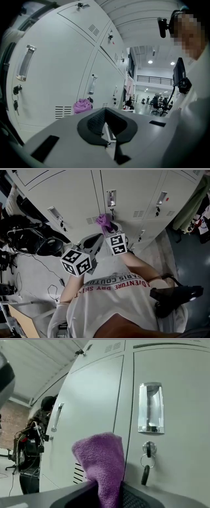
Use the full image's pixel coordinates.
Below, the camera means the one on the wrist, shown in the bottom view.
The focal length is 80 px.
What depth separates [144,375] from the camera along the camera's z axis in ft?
0.558

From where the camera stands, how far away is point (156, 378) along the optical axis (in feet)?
0.507

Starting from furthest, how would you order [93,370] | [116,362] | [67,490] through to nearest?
[93,370], [116,362], [67,490]

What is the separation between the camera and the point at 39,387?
2729mm

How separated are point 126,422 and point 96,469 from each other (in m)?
0.102

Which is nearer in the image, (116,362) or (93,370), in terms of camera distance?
(116,362)

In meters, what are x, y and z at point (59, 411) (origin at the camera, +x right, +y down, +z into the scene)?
(-0.171, -0.049, 0.298)

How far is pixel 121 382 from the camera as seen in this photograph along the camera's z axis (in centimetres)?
19.5

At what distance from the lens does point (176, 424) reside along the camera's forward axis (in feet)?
0.357

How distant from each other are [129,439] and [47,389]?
3.265 meters

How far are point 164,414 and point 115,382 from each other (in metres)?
0.139

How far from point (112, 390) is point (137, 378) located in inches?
2.42

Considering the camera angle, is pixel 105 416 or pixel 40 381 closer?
pixel 105 416

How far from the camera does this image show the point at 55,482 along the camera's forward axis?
0.197 m

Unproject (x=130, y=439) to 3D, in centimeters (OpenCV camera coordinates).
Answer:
(4.4, 2.6, 13.7)

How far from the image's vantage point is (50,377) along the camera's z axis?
2279 millimetres

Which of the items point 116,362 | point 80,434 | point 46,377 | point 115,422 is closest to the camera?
point 115,422

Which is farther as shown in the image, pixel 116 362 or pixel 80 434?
pixel 116 362

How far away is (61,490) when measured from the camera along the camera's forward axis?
6.1cm

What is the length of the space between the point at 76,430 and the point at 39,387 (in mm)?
3723

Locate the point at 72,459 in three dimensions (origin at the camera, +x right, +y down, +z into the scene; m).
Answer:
(-0.080, 0.084, 0.187)

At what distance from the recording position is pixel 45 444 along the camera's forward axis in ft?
0.941

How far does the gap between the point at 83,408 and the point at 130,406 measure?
12.5 cm
